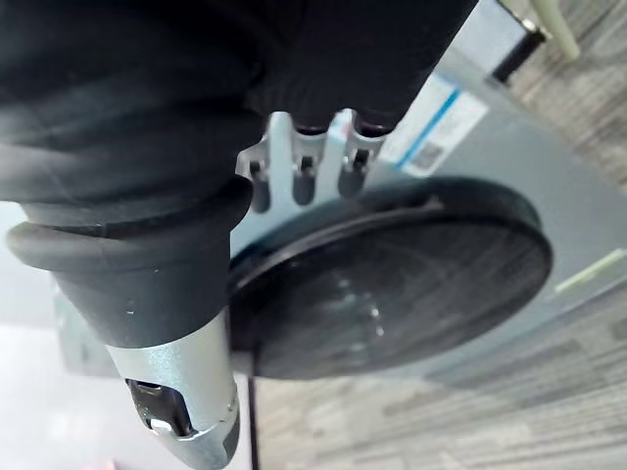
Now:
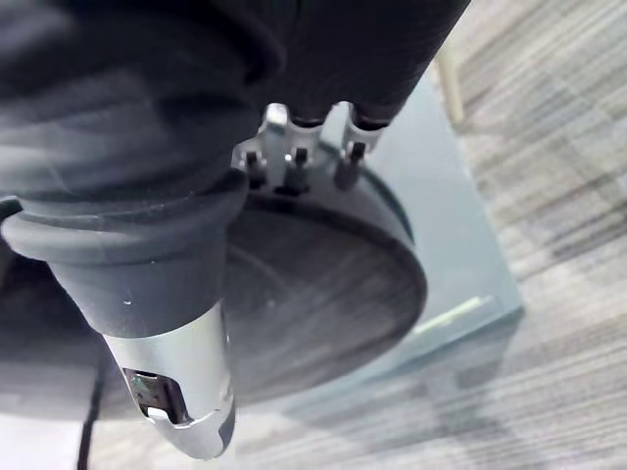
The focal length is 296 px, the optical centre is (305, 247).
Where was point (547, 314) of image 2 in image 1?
out of view
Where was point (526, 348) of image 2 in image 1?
out of view
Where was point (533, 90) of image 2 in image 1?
out of view
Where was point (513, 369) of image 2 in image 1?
out of view
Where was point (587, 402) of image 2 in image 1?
out of view
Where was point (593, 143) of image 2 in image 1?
out of view
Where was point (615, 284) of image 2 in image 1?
out of view
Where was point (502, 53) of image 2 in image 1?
out of view
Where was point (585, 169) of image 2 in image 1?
out of view
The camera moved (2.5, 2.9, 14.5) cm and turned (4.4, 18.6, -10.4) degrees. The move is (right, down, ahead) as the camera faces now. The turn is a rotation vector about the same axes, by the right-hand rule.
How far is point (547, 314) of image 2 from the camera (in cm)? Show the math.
Match in image 1: out of view, so can't triangulate
Estimated depth: about 45.4 cm
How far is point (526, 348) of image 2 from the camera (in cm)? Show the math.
Match in image 1: out of view, so can't triangulate
Estimated depth: about 45.7 cm
